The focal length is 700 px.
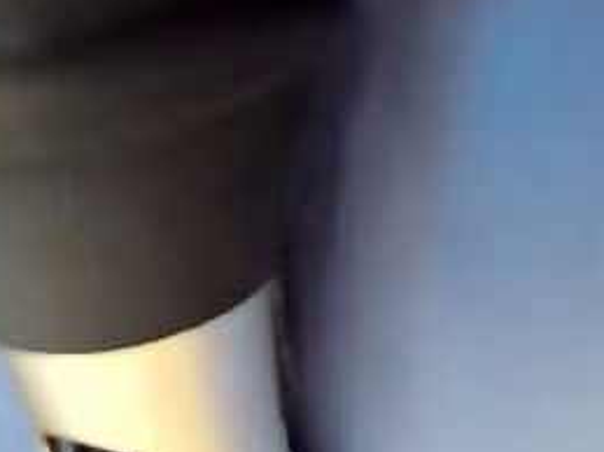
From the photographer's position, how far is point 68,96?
0.224ft

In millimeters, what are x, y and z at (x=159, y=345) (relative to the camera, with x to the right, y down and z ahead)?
(-17, 15, 89)

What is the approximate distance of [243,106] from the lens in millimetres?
76

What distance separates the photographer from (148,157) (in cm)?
7.5

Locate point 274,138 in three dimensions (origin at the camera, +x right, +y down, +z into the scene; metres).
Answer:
(-0.003, -0.010, 0.083)

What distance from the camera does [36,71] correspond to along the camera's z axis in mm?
67

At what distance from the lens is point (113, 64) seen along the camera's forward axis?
0.222 ft

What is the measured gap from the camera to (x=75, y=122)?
7.0 cm

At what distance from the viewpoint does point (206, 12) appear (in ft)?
0.228

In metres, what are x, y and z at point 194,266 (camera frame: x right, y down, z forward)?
(-0.013, 0.005, 0.085)

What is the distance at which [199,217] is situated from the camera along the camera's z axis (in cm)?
8.2

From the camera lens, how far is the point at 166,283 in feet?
0.280
